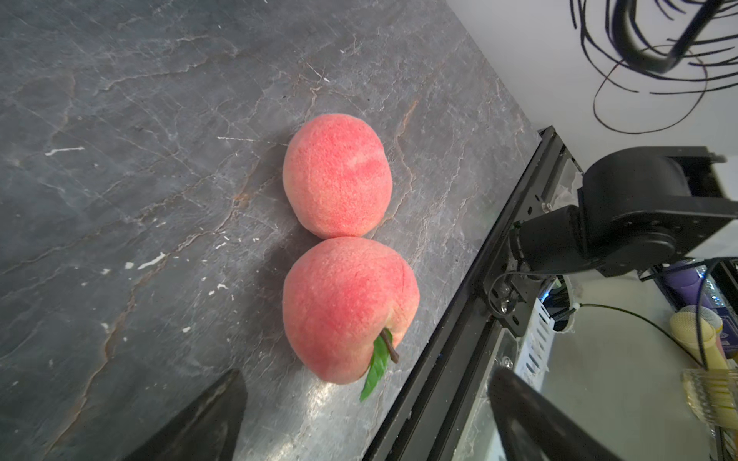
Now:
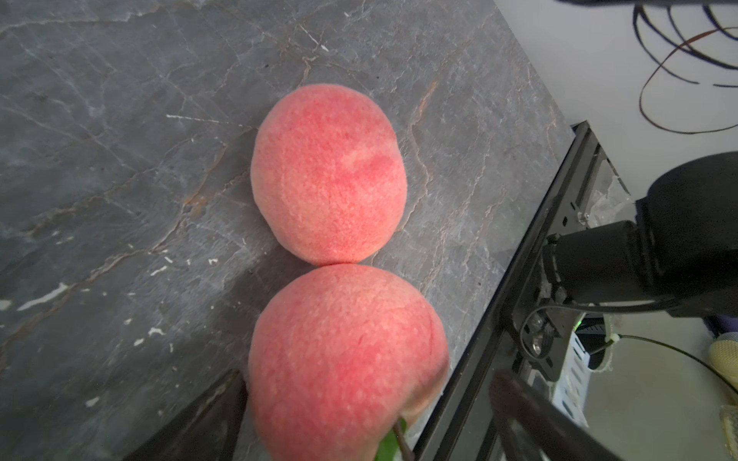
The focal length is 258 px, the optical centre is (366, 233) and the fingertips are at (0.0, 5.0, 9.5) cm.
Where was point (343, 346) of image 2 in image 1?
[345, 278]
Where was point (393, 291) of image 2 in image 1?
[376, 248]
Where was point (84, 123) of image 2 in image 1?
[166, 145]
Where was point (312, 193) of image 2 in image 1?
[328, 185]
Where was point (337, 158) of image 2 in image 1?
[344, 162]
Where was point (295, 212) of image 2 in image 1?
[317, 199]
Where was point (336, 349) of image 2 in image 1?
[341, 279]
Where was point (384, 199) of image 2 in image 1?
[375, 188]
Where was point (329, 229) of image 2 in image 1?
[340, 209]
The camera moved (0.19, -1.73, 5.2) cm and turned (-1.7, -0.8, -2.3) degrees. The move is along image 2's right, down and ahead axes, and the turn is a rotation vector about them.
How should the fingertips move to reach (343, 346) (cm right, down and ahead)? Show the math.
Match in image 1: (345, 278)
Lens distortion: small
Corrected for the turn = (345, 278) rotated by (1.7, 0.8, 2.3) degrees = (347, 269)
Disparity in y = 269 − 346 = -77 px
Pixels from centre = 269 − 233 = 36 px
Depth = (focal length × move down − pixels from centre × move ahead) ÷ disparity = (258 × (-1.73) − 36 × 5.2) ÷ (-77) = (-446.34 − 187.2) ÷ (-77) = -633.54 ÷ (-77) = 8.2 cm
Right of the camera ≈ -0.8 cm
Down from the camera ≈ 3.4 cm
From the fingertips = (right, down, depth) − fingertips = (-0.8, 3.4, 8.2) − (0.0, 5.0, 9.5) = (-0.8, -1.6, -1.3) cm
If I closed now, would that point be between the fingertips? no
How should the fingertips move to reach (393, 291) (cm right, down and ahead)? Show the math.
Match in image 1: (376, 248)
Lens distortion: small
Corrected for the turn = (376, 248) rotated by (1.7, 0.8, 2.3) degrees = (379, 241)
Disparity in y = 241 − 291 = -50 px
Pixels from centre = 241 − 233 = 8 px
Depth = (focal length × move down − pixels from centre × move ahead) ÷ disparity = (258 × (-1.73) − 8 × 5.2) ÷ (-50) = (-446.34 − 41.6) ÷ (-50) = -487.94 ÷ (-50) = 9.8 cm
Right of the camera ≈ 1.0 cm
Down from the camera ≈ 2.0 cm
From the fingertips = (right, down, depth) − fingertips = (1.0, 2.0, 9.8) − (0.0, 5.0, 9.5) = (1.0, -3.0, 0.3) cm
If I closed now, would that point be between the fingertips? no
